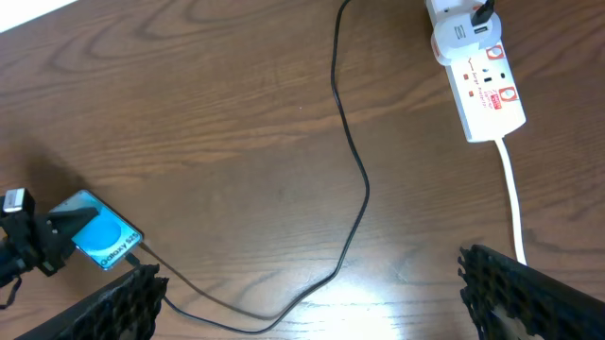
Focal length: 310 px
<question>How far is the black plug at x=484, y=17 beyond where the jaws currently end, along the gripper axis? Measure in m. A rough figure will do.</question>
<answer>0.31 m.</answer>
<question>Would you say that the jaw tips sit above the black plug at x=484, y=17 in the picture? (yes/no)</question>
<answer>No.</answer>
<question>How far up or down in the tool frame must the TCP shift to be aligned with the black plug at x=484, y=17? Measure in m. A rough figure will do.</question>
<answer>Up by 0.08 m.</answer>
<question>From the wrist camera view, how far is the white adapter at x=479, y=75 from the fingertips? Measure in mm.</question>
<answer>389 mm.</answer>
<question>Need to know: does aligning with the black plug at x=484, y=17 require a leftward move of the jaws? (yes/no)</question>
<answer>No.</answer>
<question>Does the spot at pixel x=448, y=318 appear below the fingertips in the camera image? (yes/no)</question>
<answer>Yes.</answer>
